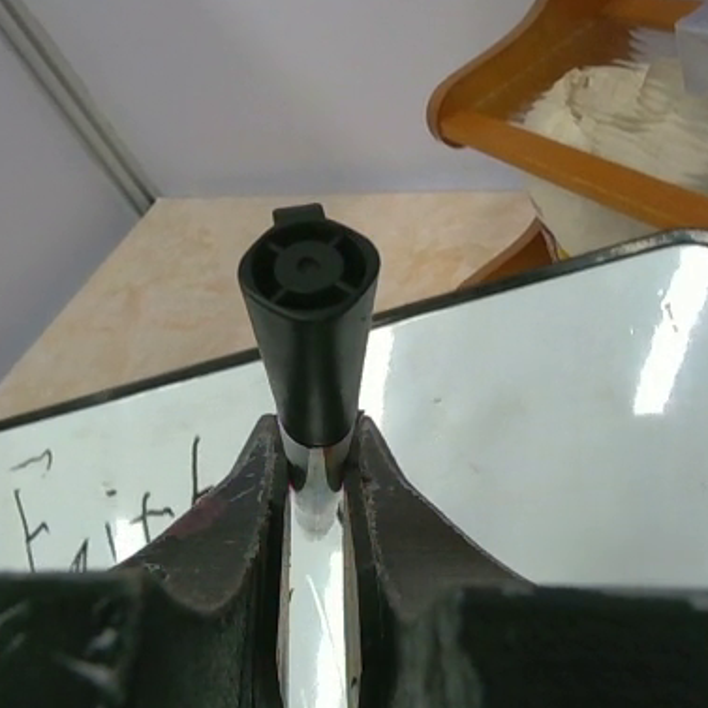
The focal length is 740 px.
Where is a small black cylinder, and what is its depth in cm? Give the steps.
Location: (308, 277)
Opposite edges: (251, 316), (366, 333)
Apparent size = √((366 − 251)² + (333 − 316)²) = 116 px
Physical size ≈ 1.3 cm
Distance from the camera = focal length × physical size / apparent size = 740 × 1.3 / 116 = 8.3 cm
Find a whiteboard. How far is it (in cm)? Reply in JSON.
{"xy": [600, 414], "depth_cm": 25.1}
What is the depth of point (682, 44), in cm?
33.9
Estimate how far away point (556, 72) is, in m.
0.429
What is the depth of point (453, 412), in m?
0.270
